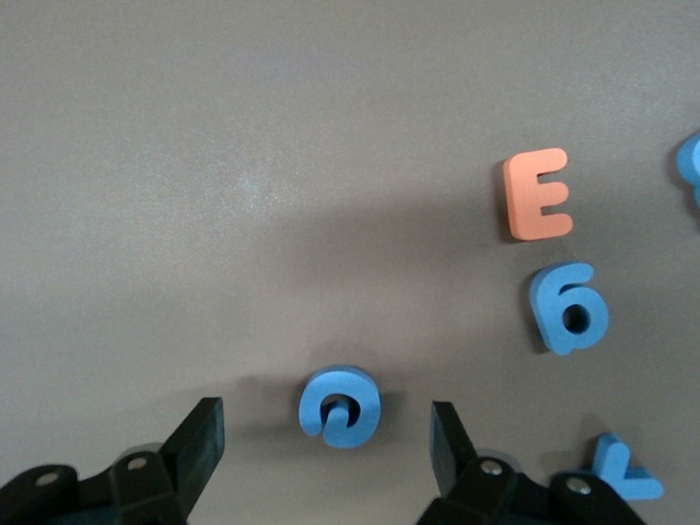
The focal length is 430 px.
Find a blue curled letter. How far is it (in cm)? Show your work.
Location: (339, 382)
Opposite edges: (305, 388), (377, 424)
Span in the image = √((377 − 305)² + (424 − 388)²) = 80 px
True span ≈ 3.2 cm
Depth = focal length × true span ÷ span in the image = 430 × 3.2 ÷ 80 = 17.2 cm
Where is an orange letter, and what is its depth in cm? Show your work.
Location: (526, 196)
Opposite edges: (534, 151), (542, 238)
Span in the image = √((542 − 534)² + (238 − 151)²) = 87 px
True span ≈ 3.2 cm
Depth = focal length × true span ÷ span in the image = 430 × 3.2 ÷ 87 = 15.8 cm
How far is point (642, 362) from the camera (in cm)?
16.7
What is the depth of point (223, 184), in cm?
16.3
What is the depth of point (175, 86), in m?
0.16
